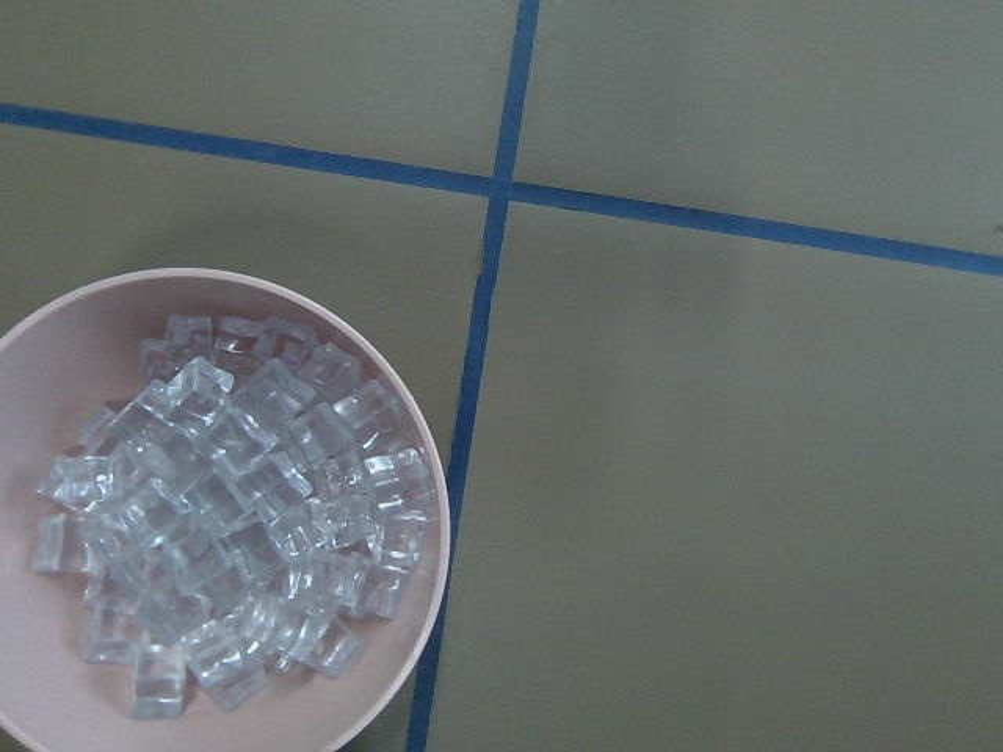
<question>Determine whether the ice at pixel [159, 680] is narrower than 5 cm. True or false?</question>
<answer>True</answer>
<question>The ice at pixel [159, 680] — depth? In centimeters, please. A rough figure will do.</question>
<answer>About 31 cm</answer>
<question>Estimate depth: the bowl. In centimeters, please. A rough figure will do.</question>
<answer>About 30 cm</answer>
